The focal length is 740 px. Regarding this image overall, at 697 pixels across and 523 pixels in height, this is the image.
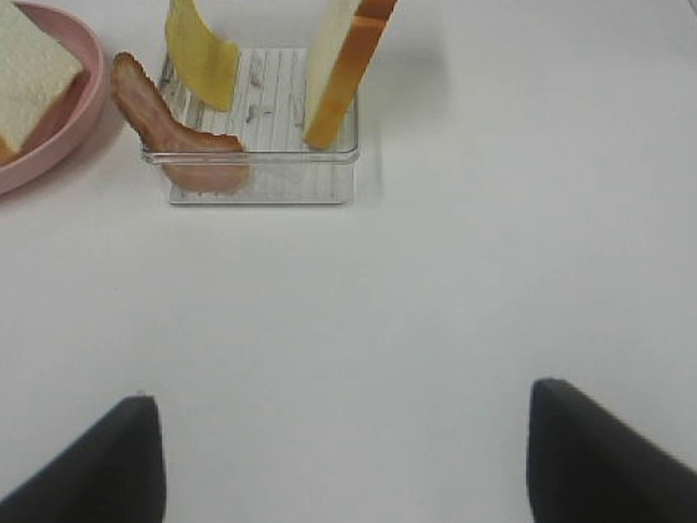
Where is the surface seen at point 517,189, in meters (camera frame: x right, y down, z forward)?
(0.109, -0.047, 0.478)

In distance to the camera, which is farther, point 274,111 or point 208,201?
point 274,111

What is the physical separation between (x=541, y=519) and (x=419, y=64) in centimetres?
48.5

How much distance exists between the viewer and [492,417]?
37.7 centimetres

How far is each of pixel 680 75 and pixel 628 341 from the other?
0.245 m

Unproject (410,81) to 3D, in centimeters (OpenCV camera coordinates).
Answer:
(4.6, -13.4, 54.8)

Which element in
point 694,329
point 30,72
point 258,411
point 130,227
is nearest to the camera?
point 258,411

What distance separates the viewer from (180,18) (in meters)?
0.506

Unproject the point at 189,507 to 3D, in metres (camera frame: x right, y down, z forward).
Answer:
(-0.075, 0.116, 0.350)

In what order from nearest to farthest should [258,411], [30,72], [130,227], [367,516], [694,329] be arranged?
[367,516] → [258,411] → [694,329] → [130,227] → [30,72]

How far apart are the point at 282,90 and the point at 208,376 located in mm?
242

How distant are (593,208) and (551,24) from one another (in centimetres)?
19.8

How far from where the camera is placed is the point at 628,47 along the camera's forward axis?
56.8cm

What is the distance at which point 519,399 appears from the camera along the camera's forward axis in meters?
0.383

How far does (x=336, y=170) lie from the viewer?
44.8 centimetres

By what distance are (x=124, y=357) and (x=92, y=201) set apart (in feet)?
0.410

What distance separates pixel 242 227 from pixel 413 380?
0.149 meters

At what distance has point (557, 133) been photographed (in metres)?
0.510

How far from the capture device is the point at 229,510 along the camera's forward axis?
34.8 centimetres

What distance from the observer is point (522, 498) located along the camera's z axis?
13.81 inches

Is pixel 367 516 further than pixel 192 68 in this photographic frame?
No

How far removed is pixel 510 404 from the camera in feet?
1.252

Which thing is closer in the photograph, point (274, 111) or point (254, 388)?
point (254, 388)
